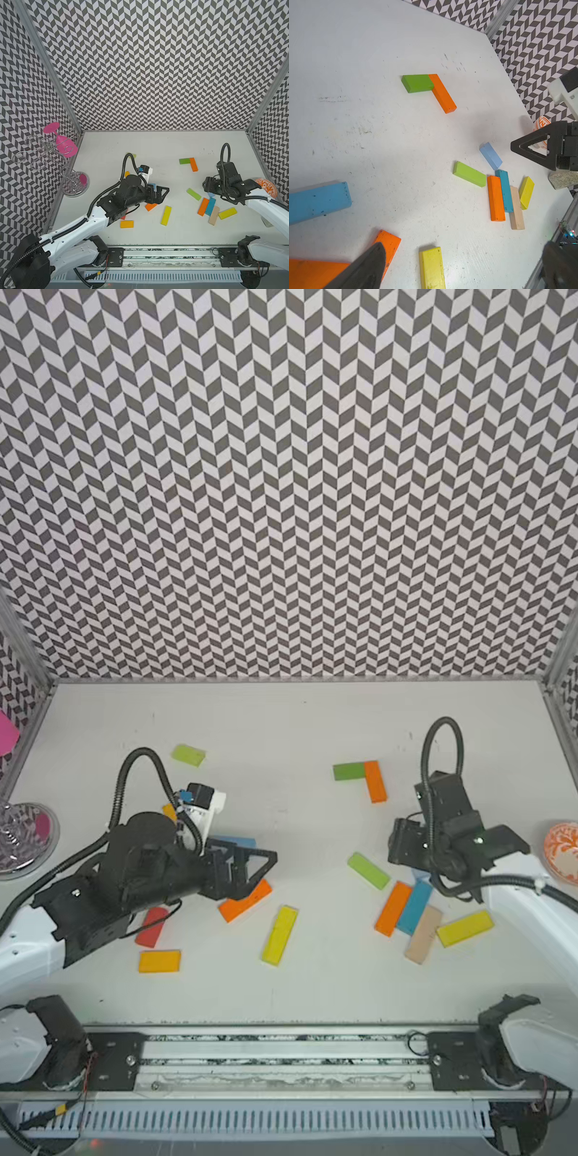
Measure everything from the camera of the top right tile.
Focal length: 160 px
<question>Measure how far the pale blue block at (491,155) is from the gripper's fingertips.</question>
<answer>Roughly 30.9cm.</answer>
